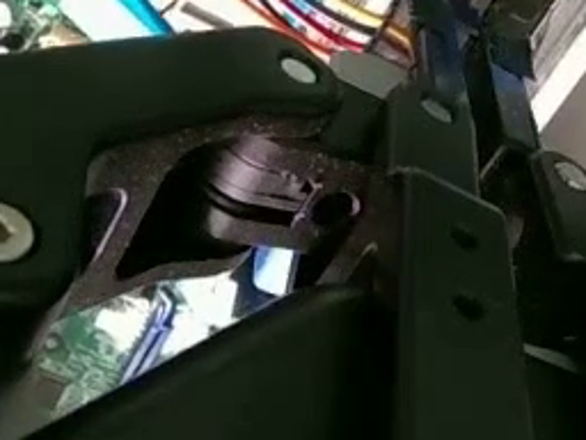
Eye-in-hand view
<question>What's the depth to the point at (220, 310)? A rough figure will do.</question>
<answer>40 centimetres</answer>
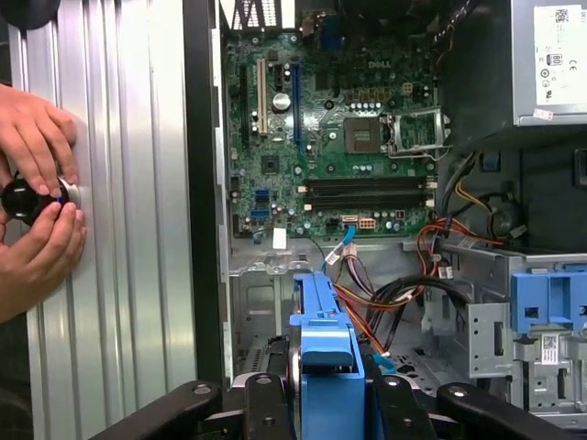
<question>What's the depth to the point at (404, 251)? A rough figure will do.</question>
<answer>44 centimetres</answer>
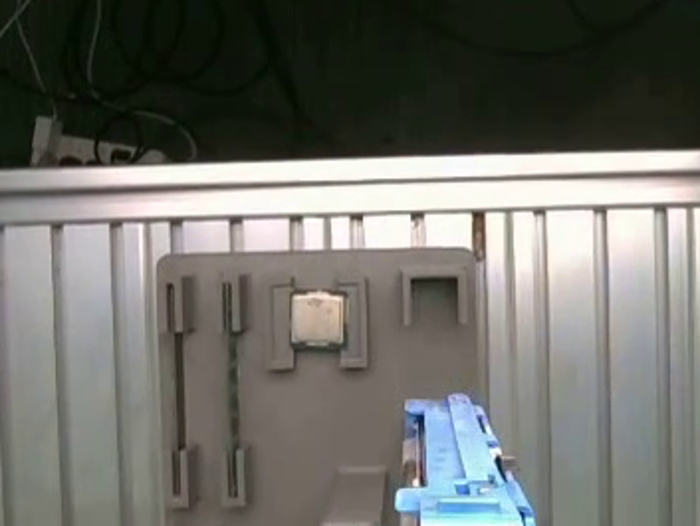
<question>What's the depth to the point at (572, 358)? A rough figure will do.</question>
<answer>51 centimetres</answer>
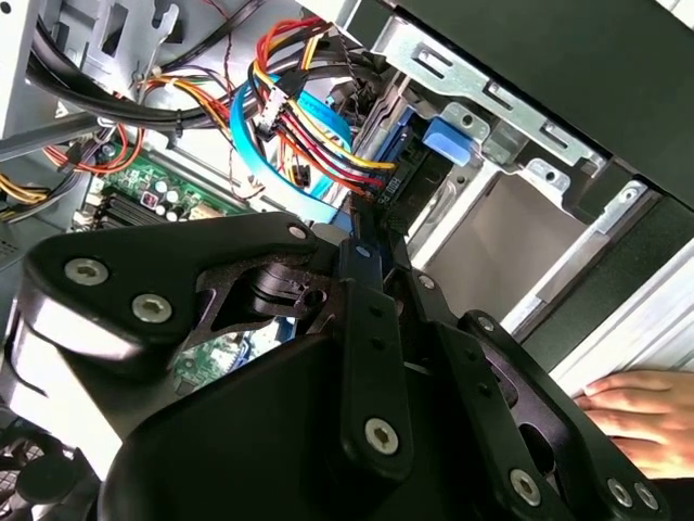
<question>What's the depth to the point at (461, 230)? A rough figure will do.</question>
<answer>31 centimetres</answer>
